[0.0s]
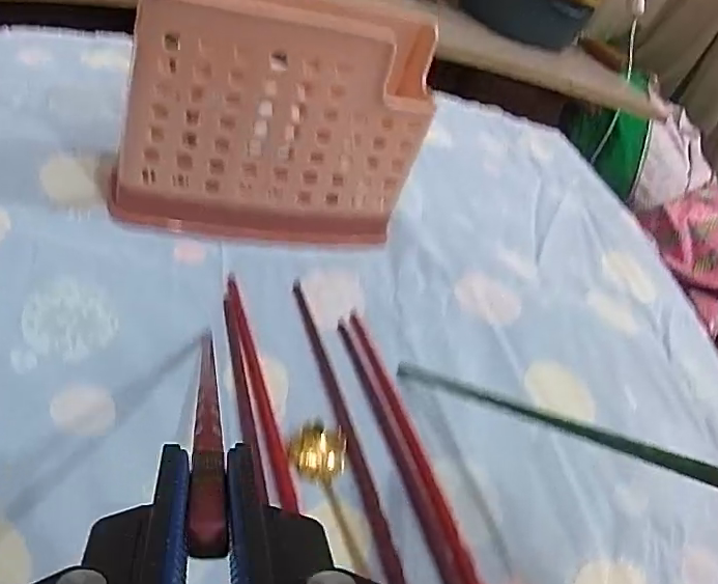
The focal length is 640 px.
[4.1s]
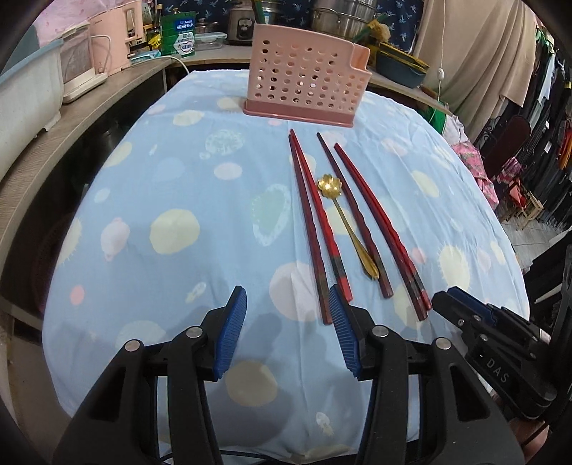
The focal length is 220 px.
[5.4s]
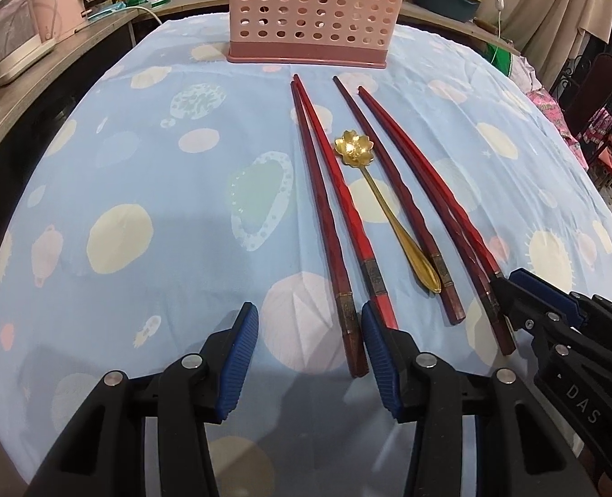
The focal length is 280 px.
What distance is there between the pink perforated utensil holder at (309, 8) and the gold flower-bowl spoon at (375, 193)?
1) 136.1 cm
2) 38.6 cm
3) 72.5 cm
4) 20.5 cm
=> 4) 20.5 cm
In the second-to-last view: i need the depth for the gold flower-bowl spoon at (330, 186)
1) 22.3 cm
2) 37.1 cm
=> 1) 22.3 cm
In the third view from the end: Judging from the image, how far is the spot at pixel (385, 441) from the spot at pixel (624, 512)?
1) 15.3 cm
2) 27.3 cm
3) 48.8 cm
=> 1) 15.3 cm
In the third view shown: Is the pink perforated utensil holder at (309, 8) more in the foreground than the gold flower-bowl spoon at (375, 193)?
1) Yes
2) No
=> 2) No
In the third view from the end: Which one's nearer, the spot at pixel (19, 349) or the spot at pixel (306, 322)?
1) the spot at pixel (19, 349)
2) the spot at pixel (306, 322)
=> 1) the spot at pixel (19, 349)
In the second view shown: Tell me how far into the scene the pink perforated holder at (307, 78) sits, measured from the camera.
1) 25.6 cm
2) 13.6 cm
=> 1) 25.6 cm
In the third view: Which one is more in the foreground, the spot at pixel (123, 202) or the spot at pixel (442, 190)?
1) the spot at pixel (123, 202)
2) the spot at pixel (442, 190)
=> 1) the spot at pixel (123, 202)
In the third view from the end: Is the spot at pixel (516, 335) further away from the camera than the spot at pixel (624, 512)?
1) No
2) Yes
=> 2) Yes
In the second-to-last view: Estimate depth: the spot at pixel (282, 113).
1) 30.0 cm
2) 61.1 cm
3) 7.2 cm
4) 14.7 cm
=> 1) 30.0 cm
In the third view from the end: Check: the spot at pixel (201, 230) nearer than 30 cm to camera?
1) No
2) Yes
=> 1) No
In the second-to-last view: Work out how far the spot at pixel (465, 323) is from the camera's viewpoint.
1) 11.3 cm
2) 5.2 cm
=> 1) 11.3 cm
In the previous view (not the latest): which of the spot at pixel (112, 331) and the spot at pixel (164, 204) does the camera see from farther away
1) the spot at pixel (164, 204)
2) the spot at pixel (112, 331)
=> 1) the spot at pixel (164, 204)
